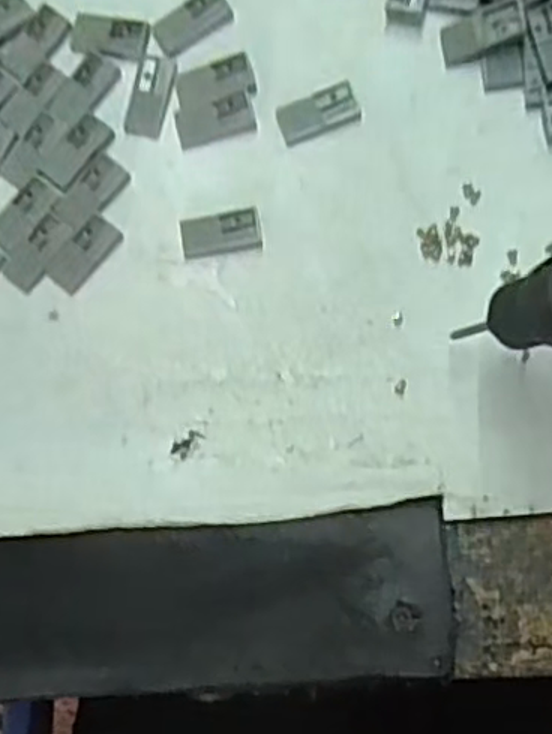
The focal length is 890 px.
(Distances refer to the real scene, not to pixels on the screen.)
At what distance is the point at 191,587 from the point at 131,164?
0.498 ft

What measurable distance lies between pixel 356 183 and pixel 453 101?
4.5 centimetres

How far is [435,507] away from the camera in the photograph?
280 mm

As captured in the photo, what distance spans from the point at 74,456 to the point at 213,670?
8.7 cm

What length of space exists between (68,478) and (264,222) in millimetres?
112

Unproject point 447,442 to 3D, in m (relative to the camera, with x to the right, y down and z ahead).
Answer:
(0.057, 0.025, 0.292)

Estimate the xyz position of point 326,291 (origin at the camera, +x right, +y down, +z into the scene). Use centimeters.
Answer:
(1.7, -2.5, 31.2)

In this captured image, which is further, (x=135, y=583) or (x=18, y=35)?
(x=18, y=35)

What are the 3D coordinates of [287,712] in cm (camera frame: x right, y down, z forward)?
(0.6, 16.7, 41.1)

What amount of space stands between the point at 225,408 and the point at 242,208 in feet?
0.232

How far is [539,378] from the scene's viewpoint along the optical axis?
29.2 centimetres

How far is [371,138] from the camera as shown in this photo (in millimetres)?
323

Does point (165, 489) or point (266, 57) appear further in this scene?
point (266, 57)

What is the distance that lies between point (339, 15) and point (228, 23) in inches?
1.56

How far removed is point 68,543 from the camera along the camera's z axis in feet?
0.926

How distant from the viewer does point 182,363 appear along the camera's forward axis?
0.310m

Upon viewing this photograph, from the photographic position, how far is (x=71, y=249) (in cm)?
32.0

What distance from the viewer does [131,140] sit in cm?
32.8

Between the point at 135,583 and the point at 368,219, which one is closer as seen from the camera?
the point at 135,583

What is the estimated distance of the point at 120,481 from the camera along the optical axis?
0.294m

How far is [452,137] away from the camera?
12.61 inches
